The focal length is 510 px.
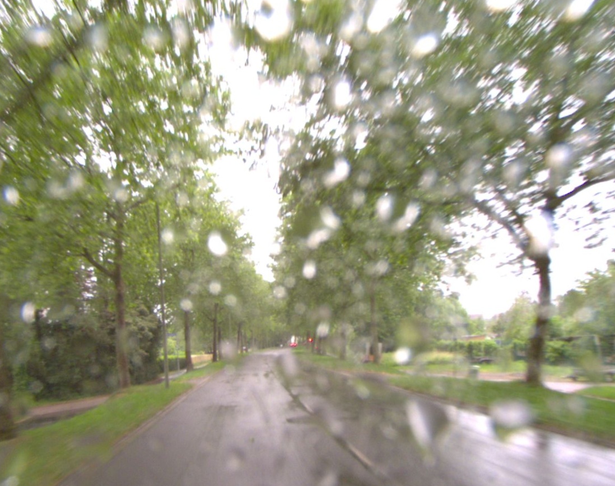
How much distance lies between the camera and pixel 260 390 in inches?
783

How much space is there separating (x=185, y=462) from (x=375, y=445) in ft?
10.9

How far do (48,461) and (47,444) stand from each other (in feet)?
4.92

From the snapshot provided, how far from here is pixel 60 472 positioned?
6088 mm

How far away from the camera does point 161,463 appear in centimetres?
699

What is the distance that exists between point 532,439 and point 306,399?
26.7ft

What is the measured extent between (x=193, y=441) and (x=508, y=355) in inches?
2065

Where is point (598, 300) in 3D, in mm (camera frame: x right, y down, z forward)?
(27735, 6039, 53712)

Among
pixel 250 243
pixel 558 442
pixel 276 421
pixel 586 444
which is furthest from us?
pixel 250 243

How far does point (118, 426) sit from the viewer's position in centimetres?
993

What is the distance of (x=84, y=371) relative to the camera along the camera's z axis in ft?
101

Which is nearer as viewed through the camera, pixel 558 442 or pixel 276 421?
pixel 558 442

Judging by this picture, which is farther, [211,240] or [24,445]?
[211,240]

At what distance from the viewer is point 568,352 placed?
43.6 metres

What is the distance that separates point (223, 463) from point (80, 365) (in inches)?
1032

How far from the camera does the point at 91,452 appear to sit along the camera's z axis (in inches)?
290

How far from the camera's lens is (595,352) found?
45621 mm

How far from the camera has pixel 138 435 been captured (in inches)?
374

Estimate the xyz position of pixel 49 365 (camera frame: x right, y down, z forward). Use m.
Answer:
(-16.19, 7.40, 29.26)

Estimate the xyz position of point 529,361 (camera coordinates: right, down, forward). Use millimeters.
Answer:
(6988, 3870, 16983)

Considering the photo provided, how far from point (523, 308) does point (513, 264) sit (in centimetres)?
6061

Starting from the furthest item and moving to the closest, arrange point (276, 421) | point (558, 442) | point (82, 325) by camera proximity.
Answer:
point (82, 325) → point (276, 421) → point (558, 442)

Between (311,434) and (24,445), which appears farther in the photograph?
(311,434)
